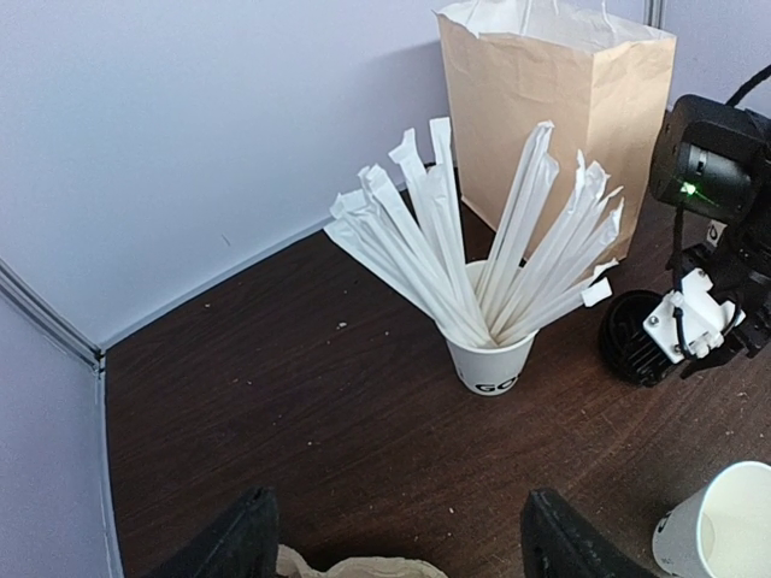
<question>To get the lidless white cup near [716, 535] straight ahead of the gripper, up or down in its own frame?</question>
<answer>down</answer>
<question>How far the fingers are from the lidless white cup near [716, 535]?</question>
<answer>34.8 centimetres</answer>
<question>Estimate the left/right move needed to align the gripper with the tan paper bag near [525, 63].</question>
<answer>right by 9.7 centimetres</answer>
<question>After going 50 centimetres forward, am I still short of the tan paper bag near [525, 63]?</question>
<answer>no</answer>
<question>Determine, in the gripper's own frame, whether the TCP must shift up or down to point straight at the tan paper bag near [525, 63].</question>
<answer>up</answer>
